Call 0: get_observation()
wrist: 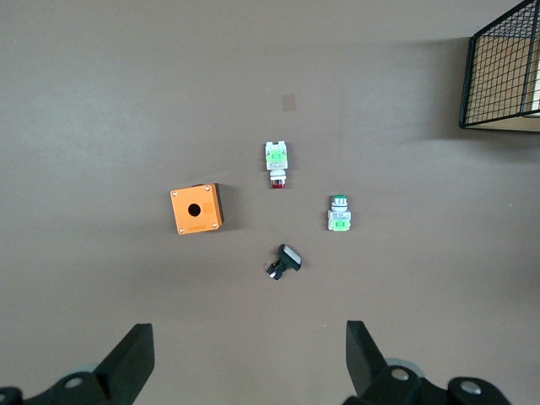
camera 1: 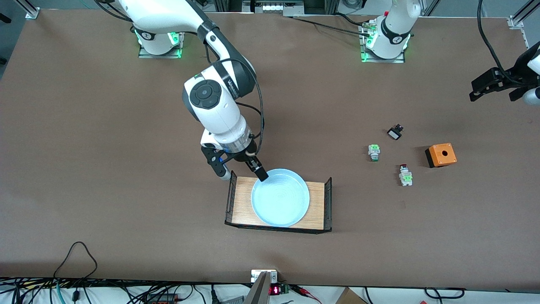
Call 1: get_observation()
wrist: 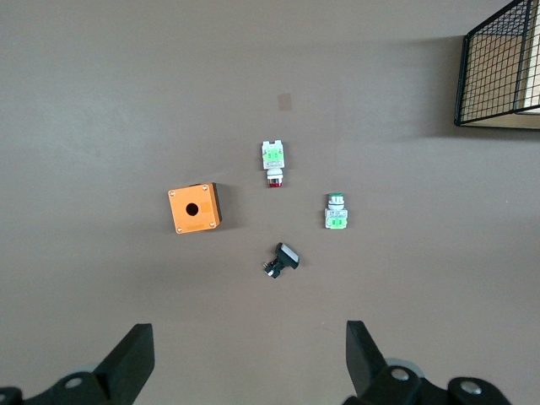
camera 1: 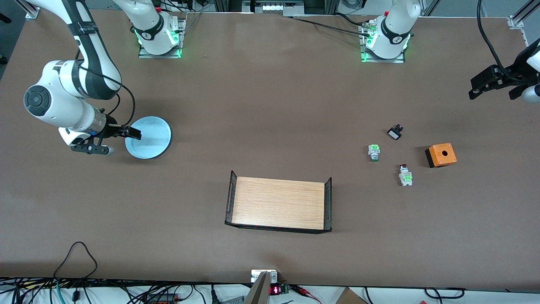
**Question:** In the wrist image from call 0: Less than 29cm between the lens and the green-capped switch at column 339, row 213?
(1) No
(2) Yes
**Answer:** 1

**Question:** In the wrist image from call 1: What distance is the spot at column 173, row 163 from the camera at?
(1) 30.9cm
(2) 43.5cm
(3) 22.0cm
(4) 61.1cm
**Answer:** 4

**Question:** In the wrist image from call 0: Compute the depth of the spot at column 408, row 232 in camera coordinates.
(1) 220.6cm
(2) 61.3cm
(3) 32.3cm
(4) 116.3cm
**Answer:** 2

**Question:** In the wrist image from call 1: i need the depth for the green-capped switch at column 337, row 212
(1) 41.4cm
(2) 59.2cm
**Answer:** 2

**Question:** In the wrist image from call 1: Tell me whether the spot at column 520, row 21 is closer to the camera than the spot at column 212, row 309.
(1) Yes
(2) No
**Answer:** 1

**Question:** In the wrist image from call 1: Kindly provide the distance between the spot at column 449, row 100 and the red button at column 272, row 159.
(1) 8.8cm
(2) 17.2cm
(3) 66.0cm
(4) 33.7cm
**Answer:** 4

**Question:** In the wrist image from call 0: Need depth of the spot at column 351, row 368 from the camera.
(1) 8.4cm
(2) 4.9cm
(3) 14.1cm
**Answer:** 3

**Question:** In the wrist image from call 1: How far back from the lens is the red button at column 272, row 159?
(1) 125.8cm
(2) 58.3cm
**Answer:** 2

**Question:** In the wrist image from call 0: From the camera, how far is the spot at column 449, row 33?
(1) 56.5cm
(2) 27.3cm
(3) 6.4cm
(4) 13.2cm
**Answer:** 1

